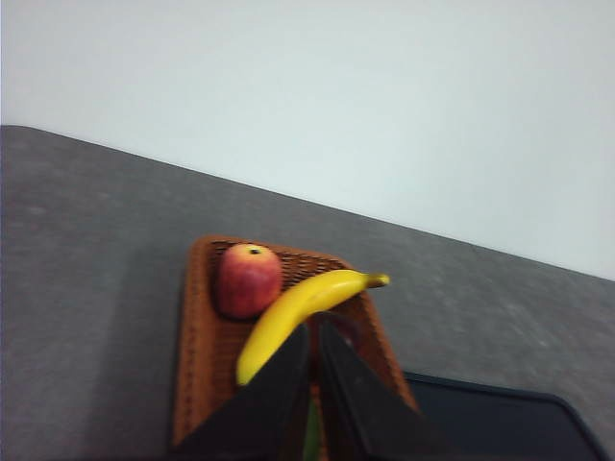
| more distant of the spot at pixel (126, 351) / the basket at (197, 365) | The spot at pixel (126, 351). |
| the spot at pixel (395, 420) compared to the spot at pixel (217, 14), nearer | The spot at pixel (395, 420). |
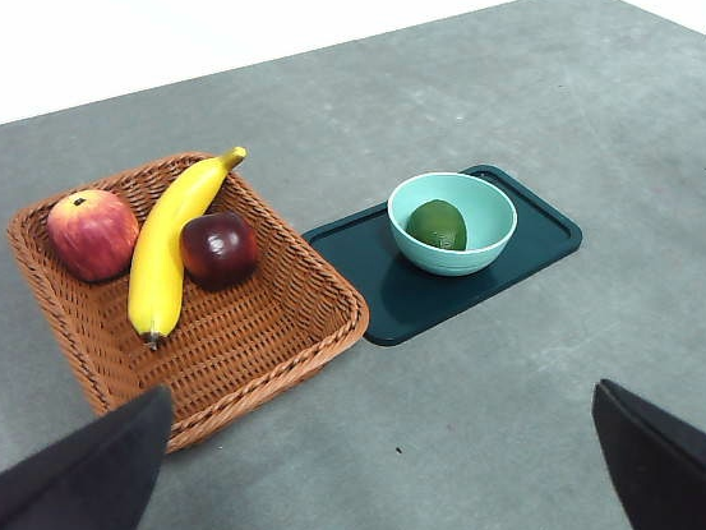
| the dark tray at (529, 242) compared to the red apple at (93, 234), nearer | The red apple. |
